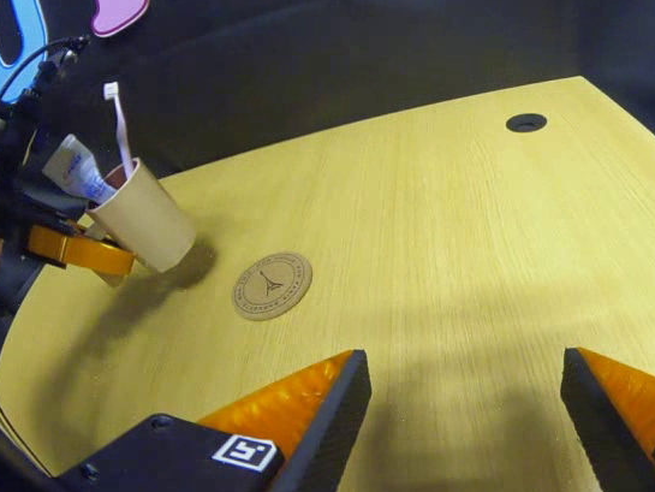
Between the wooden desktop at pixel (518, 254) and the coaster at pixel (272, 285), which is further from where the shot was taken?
coaster

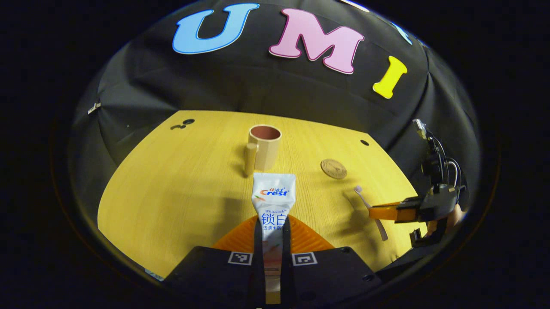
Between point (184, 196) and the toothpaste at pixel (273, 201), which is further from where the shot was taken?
point (184, 196)

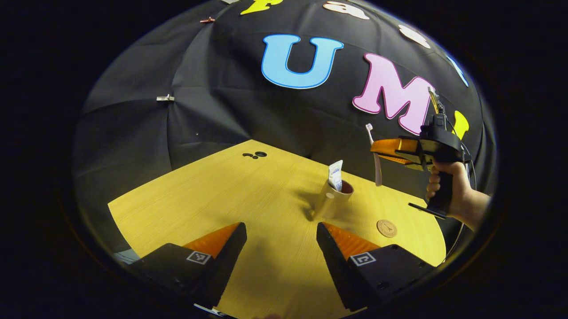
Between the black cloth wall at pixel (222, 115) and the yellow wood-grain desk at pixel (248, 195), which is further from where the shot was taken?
black cloth wall

